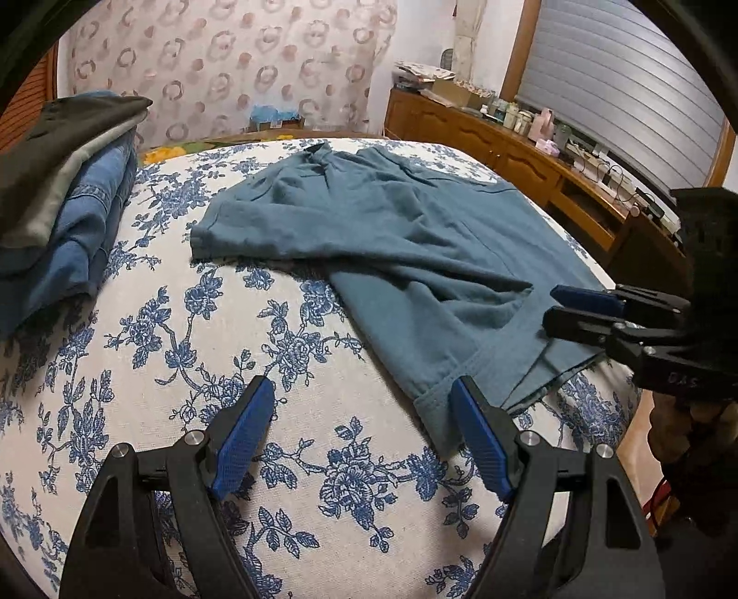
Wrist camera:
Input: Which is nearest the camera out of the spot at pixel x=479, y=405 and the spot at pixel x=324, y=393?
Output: the spot at pixel x=479, y=405
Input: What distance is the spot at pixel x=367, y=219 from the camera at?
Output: approx. 20.3 cm
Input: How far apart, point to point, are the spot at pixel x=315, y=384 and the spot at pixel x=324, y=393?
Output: approx. 0.6 cm
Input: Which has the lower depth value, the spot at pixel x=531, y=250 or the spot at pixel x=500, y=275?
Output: the spot at pixel x=500, y=275
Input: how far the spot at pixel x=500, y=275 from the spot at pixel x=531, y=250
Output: approx. 8.9 cm
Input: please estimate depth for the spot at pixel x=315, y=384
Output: approx. 12.6 cm
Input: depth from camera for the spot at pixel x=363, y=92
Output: approx. 158.4 cm
